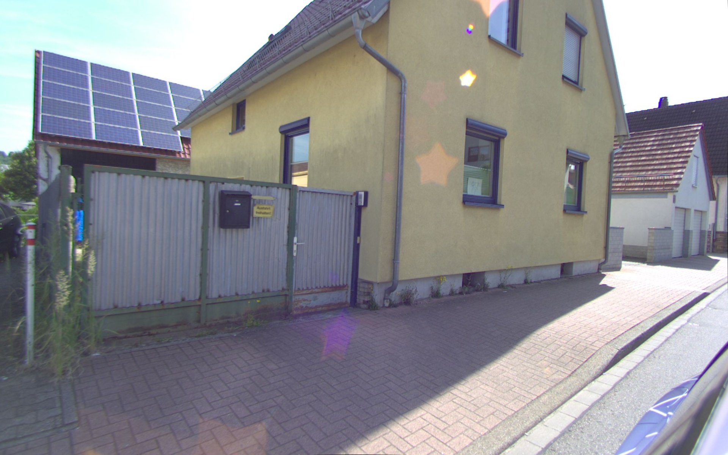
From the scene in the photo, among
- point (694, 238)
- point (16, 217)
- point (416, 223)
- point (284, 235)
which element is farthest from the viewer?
point (694, 238)

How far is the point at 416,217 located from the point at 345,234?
52.2 inches

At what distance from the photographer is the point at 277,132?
6167 millimetres

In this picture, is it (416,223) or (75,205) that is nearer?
(75,205)

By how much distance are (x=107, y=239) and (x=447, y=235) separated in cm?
456

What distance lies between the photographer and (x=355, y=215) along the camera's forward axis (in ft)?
16.1

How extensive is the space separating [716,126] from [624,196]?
13.2 m

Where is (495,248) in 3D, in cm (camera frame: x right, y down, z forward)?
(248, 44, 687)

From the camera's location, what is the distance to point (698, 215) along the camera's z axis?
17724 mm

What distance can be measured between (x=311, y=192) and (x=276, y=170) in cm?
146

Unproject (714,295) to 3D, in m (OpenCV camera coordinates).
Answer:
(7.65, 1.50, 8.11)

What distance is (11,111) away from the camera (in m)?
14.0

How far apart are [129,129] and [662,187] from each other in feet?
72.4

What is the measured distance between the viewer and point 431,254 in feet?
19.1

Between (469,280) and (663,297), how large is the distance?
3.82 m

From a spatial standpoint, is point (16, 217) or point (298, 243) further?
point (298, 243)

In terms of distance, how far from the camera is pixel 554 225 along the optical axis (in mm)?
8252

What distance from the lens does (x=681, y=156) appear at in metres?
15.9

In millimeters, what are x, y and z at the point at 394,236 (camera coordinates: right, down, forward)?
(504, 179, 5359)

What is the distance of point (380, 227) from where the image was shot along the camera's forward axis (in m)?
5.17

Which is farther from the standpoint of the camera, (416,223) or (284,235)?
(416,223)

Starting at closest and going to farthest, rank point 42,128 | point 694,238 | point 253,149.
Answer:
point 253,149
point 42,128
point 694,238

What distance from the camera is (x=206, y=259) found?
4.12 m
